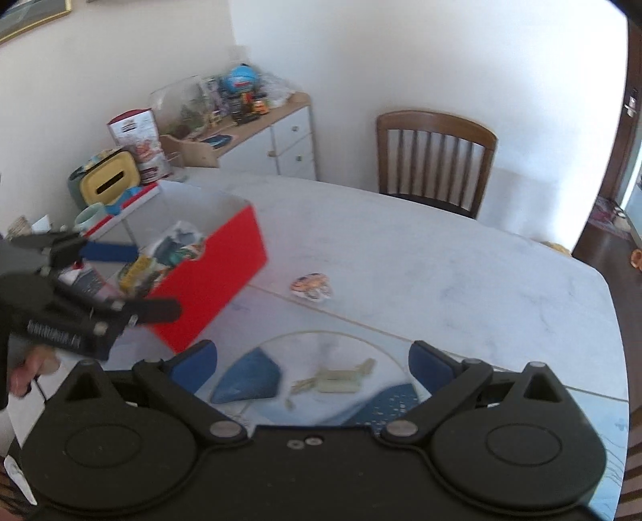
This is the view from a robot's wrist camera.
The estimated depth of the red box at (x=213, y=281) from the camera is 384 millimeters.
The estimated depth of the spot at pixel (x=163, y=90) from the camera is 769 millimeters.
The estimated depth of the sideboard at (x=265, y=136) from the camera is 965 millimeters.
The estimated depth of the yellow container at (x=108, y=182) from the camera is 643 millimeters.
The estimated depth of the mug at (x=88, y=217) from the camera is 579 millimeters.
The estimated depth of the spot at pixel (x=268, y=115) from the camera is 1029 millimeters.
